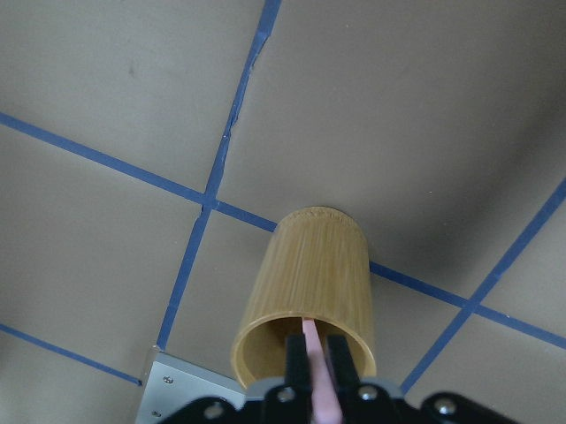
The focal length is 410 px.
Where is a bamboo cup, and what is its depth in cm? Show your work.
Pixel: (313, 276)
Edge pixels: (249, 299), (369, 290)
Apparent size = √((369 - 249)² + (299 - 290)²) = 120 px
True size ≈ 7.3 cm
Depth = focal length × true size / apparent size = 410 × 7.3 / 120 = 24.9 cm
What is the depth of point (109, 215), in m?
0.357
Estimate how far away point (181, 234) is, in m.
0.355
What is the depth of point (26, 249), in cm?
38.9
